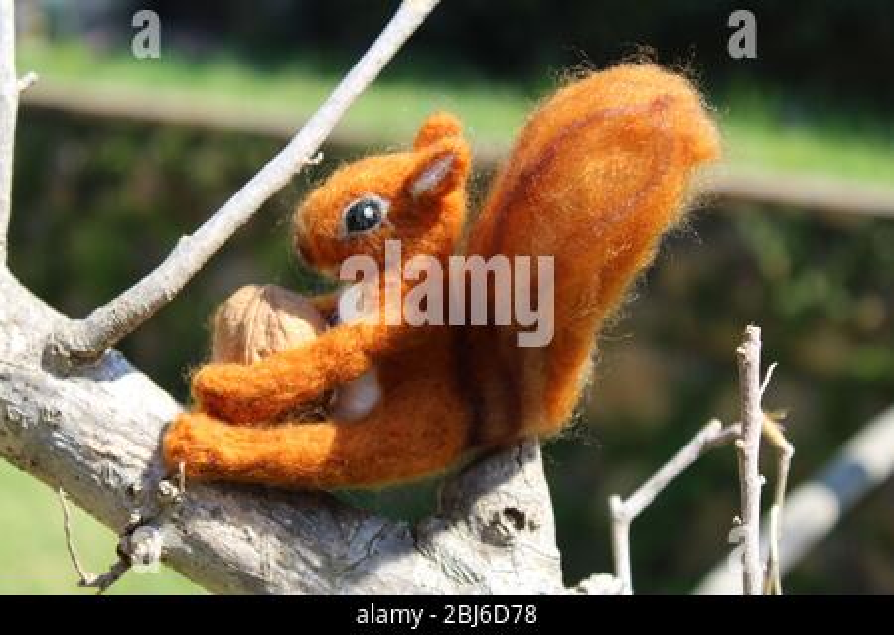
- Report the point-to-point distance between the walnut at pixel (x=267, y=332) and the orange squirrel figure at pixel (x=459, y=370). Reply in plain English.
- Measured in 3D, the distance from the walnut at pixel (x=267, y=332) to the orange squirrel figure at pixel (x=459, y=370) is 51 millimeters.
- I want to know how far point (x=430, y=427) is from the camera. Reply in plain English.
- The distance between the lens and point (x=430, y=427) is 618 millimeters.
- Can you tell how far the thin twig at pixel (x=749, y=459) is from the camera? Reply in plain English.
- Relative to the camera, the thin twig at pixel (x=749, y=459) sits at a depth of 613 millimeters.
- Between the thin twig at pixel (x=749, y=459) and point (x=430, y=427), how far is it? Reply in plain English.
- As the crow flies, point (x=430, y=427) to the thin twig at pixel (x=749, y=459) is 83 millimeters.
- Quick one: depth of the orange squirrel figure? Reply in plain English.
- In this image, the depth of the orange squirrel figure is roughly 620 millimeters.
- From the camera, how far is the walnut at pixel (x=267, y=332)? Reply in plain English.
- The walnut at pixel (x=267, y=332) lies at roughly 617 millimeters from the camera.
